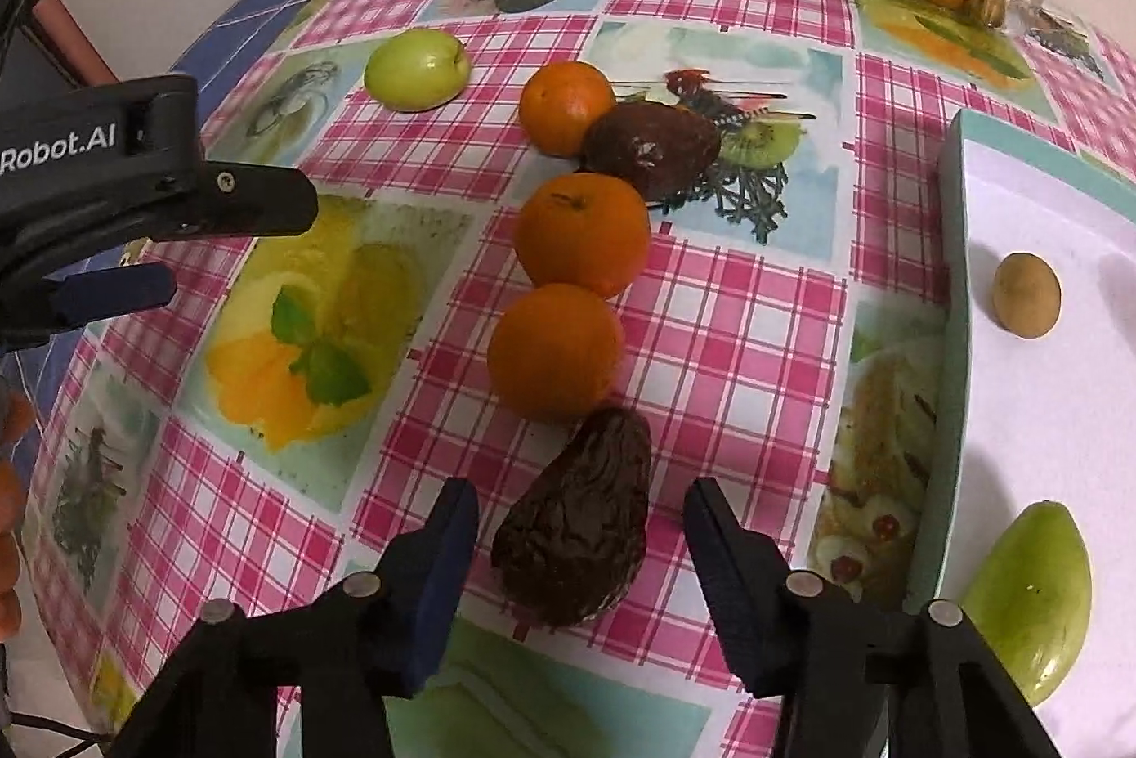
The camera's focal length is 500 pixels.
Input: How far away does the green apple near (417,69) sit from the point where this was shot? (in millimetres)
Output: around 176 mm
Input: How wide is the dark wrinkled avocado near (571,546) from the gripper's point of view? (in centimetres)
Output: around 3.0 cm
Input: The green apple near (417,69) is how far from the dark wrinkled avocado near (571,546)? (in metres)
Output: around 0.189 m
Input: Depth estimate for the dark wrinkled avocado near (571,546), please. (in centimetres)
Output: around 9.8 cm
